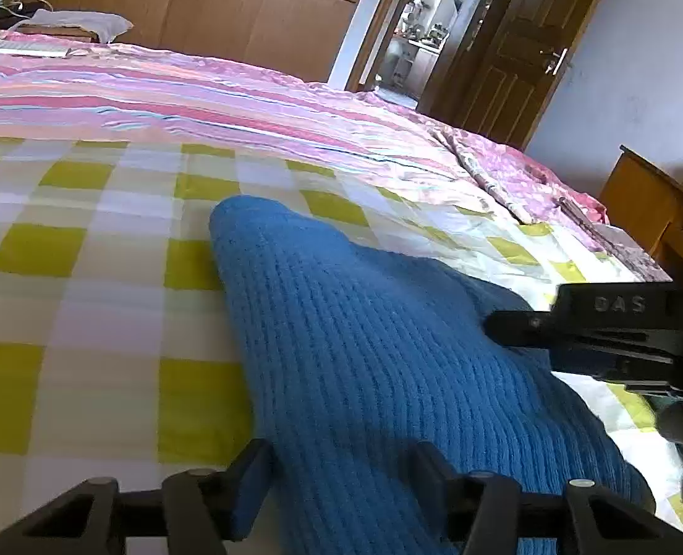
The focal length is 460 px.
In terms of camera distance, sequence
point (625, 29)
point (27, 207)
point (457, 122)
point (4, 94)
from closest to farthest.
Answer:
1. point (27, 207)
2. point (4, 94)
3. point (625, 29)
4. point (457, 122)

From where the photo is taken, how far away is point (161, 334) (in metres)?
0.216

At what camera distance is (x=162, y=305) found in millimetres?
235

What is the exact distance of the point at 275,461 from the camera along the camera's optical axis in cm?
14.2

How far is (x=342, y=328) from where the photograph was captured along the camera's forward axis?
181mm

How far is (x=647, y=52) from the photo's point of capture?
5.711ft

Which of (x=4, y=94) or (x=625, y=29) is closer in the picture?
(x=4, y=94)

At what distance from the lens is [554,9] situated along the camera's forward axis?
2140 mm

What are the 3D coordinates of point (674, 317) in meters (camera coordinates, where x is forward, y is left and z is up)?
(0.133, -0.119, -0.010)

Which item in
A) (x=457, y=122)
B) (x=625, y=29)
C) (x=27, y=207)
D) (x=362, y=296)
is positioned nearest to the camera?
(x=362, y=296)

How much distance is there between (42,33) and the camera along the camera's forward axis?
88.3cm

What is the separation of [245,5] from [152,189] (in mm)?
1920

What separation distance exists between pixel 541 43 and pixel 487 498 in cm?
281.8

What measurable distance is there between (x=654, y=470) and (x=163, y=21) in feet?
7.334

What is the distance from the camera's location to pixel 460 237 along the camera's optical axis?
0.488 meters

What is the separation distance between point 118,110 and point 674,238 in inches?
61.01

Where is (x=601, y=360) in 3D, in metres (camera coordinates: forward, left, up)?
(0.186, -0.120, -0.034)

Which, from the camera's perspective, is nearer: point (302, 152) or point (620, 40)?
point (302, 152)

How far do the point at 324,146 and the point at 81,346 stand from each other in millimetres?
477

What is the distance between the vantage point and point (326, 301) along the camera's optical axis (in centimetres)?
19.4

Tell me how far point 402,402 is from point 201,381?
0.322ft

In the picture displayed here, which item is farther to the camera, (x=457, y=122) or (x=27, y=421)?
(x=457, y=122)

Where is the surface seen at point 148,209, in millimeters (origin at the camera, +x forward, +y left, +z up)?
(311, 139, 53)
